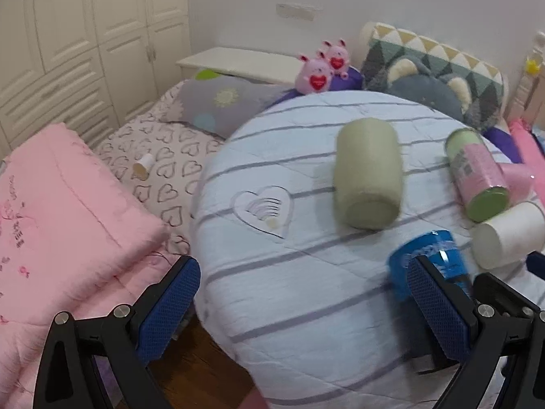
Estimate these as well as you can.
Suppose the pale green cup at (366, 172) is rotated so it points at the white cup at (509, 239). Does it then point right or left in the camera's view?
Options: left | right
right
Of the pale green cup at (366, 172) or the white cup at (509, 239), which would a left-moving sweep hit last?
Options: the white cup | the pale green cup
the pale green cup
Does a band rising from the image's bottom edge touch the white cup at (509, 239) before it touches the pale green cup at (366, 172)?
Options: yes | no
yes
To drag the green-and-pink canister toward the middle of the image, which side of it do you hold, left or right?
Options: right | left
left
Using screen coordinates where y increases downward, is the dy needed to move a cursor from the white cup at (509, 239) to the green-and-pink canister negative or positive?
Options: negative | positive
negative
